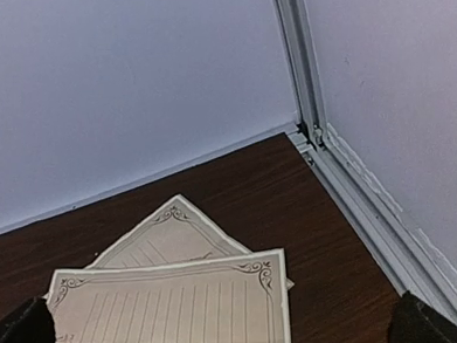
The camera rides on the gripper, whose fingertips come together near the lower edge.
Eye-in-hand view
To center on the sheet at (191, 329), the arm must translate left.
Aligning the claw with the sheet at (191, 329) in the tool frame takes 2.4 centimetres left and 21.0 centimetres down.
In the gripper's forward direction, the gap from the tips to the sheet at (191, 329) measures 15.0 centimetres.
